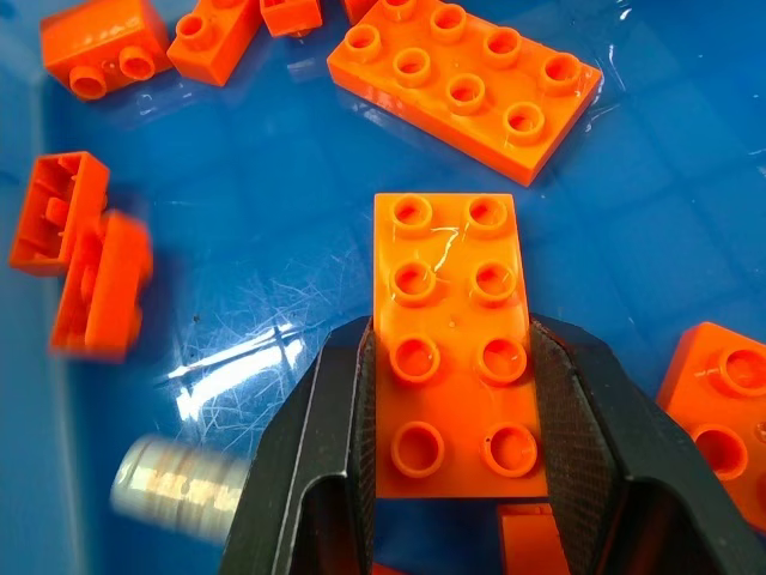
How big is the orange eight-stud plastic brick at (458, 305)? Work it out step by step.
Physical size ≈ 6.3 cm
Opposite edges: (456, 194), (462, 496)
Size in pixels = √((462 − 456)² + (496 − 194)²) = 302 px
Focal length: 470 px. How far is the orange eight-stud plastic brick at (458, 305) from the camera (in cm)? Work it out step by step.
Depth = focal length × physical size / size in pixels = 470 × 6.3 / 302 = 9.8 cm
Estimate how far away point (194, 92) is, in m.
0.14
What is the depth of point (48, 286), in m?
0.12
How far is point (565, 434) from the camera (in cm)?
7.2
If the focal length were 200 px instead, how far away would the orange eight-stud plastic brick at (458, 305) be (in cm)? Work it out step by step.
Depth = focal length × physical size / size in pixels = 200 × 6.3 / 302 = 4.2 cm
